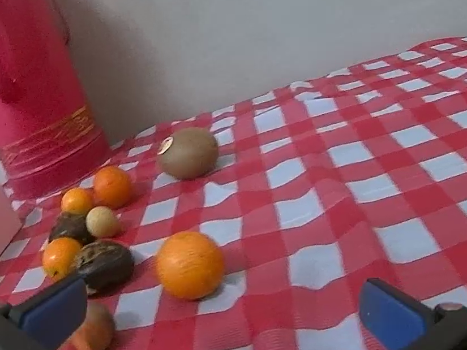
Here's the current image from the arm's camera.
between the checked worktop near <462, 165> and the kiwi near <189, 153> which is further from camera The kiwi.
Tell me: the loose orange fruit near <191, 264> or the red flask near <21, 81>, which is nearer the camera? The loose orange fruit.
Looking at the loose orange fruit near <191, 264>, how wide is it? About 39 millimetres.
